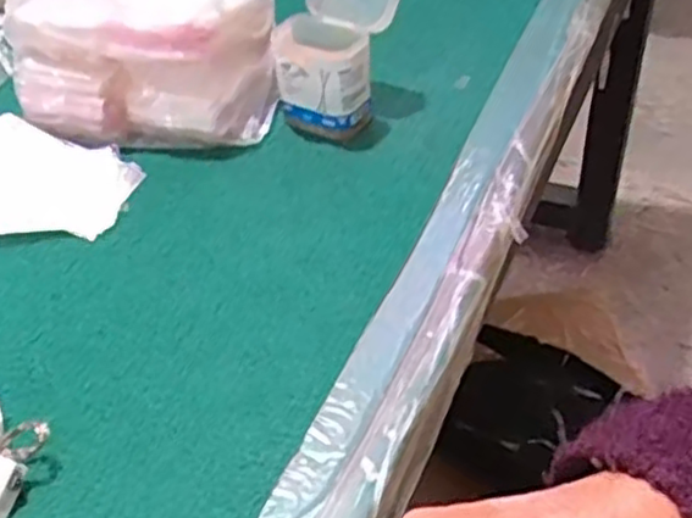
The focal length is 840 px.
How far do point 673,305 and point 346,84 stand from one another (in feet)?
2.862

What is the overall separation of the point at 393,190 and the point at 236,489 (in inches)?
9.43

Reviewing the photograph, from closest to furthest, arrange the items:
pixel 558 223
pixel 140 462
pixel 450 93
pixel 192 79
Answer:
1. pixel 140 462
2. pixel 192 79
3. pixel 450 93
4. pixel 558 223

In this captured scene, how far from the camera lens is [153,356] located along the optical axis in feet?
1.517

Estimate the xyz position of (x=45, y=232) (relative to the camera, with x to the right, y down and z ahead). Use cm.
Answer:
(-19.7, -1.8, 54.4)

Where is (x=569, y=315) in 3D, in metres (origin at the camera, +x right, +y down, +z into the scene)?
(0.266, 0.067, 1.021)

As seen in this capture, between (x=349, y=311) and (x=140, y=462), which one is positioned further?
(x=349, y=311)

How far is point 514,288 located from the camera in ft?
4.354

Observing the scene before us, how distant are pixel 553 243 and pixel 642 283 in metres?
0.148

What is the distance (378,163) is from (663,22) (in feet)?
5.295

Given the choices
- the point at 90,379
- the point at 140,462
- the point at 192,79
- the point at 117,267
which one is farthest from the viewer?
the point at 192,79

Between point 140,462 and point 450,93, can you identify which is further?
point 450,93

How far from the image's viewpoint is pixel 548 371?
35.33 inches

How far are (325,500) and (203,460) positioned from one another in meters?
0.065

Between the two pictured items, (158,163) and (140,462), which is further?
(158,163)

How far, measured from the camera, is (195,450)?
1.355 ft

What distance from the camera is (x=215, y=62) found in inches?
22.90

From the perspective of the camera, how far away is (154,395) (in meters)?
0.442

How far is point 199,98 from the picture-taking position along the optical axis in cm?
58.1

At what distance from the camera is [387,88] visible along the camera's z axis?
2.172 feet

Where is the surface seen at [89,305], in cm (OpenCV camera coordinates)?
(-15.3, 2.8, 49.5)

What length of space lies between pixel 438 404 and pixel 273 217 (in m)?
0.173

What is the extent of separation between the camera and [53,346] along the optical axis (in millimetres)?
470
